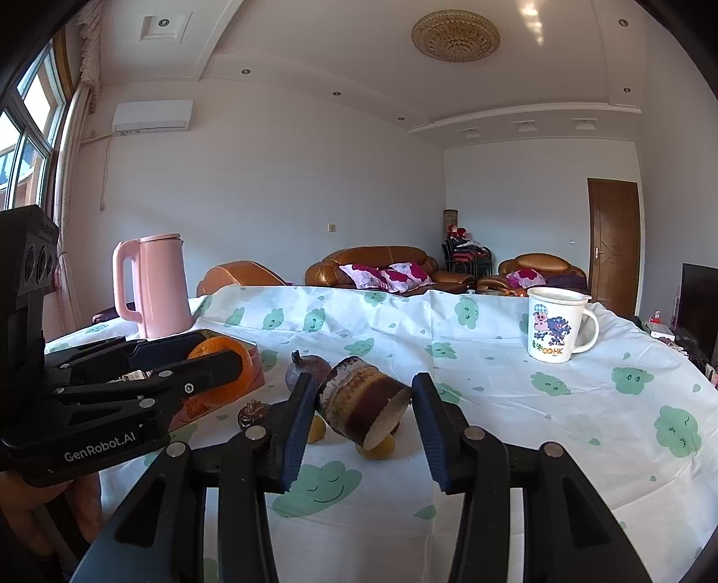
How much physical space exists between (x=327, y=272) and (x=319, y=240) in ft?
1.616

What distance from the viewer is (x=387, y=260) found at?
336.7cm

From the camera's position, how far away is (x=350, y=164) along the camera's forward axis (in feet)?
10.378

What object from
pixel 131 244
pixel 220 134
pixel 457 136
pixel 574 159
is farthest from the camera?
pixel 457 136

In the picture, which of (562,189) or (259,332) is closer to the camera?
(259,332)

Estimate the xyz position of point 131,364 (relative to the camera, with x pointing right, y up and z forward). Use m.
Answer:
(-0.144, -0.035, 0.124)

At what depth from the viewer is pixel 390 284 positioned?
2852mm

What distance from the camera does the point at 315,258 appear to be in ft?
9.994

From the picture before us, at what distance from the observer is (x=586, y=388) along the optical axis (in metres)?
0.240

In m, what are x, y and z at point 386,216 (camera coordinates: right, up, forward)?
(0.333, 1.286, 3.688)

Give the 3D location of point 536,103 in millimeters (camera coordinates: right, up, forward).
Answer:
(2269, 2690, 2297)

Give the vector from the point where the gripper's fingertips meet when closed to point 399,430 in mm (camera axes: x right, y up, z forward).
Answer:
(31, -69, 93)

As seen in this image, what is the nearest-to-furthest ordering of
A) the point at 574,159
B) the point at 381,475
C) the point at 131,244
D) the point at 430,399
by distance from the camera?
the point at 430,399, the point at 381,475, the point at 131,244, the point at 574,159

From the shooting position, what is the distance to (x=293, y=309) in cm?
55.2

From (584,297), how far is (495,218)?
4382mm

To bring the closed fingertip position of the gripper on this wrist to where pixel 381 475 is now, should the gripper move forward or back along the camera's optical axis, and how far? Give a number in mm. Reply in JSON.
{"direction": "forward", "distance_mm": 43}

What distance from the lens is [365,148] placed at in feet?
10.717

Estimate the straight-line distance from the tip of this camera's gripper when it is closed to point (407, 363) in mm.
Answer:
230

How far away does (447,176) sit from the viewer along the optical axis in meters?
4.486

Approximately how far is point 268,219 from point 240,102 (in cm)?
139.6

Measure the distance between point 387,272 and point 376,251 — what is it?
0.466m

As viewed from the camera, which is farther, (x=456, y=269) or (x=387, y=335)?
(x=456, y=269)

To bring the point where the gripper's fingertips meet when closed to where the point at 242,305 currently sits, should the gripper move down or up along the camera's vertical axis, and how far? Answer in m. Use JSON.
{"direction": "up", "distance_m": 0.045}

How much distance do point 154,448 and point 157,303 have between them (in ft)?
1.729

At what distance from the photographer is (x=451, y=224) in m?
4.537

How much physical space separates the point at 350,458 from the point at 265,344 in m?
0.298

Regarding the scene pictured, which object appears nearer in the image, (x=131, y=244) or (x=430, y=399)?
(x=430, y=399)
